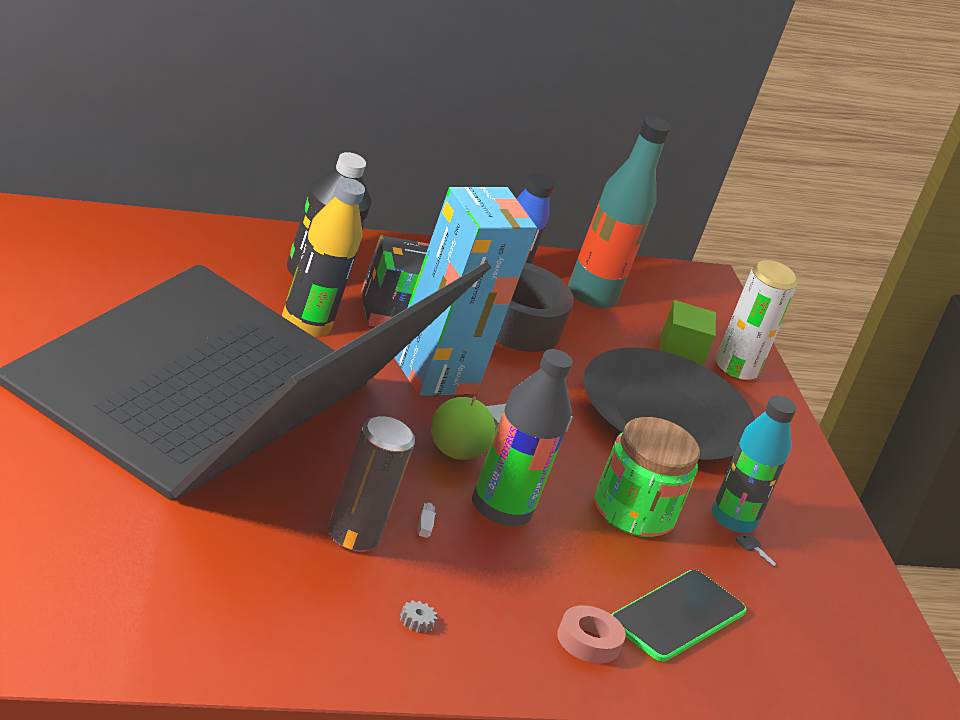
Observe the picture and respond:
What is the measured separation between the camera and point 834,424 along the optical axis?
16.989 ft

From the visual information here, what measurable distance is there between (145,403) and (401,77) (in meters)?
0.623

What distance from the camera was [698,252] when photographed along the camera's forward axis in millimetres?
5768

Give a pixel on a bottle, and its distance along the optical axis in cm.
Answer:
(326, 261), 361.0 cm

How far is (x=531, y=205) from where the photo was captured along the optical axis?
12.525ft

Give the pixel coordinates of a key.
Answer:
[753, 546]

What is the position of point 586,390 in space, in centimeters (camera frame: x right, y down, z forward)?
(11.4, 3.3, 369.9)

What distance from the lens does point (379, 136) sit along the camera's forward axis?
3938 mm

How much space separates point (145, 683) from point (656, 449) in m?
0.649

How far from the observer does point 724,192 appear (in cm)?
596.3

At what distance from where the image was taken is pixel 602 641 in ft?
10.981

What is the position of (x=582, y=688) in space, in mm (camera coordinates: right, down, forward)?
(98, 316, 3309)

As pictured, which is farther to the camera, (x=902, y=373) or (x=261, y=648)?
(x=902, y=373)

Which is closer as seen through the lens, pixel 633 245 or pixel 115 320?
pixel 115 320

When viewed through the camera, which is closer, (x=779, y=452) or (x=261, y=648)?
(x=261, y=648)

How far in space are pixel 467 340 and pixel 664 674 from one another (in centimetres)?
45.3

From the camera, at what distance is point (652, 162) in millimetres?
3797

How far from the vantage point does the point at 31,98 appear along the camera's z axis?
3781 millimetres

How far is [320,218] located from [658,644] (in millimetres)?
589
